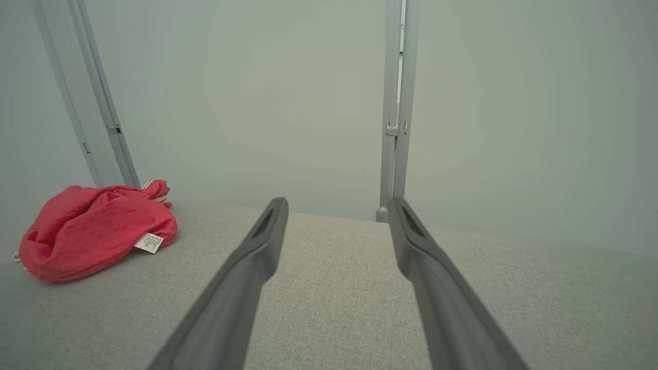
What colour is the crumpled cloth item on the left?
It is red.

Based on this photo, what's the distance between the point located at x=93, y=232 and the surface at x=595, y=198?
92.8 centimetres

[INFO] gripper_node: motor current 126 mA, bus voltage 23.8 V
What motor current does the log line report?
126 mA

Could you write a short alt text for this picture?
A crumpled fabric item lies on a speckled grey surface in front of pale walls, with two gripper fingers in the foreground.

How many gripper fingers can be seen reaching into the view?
Two

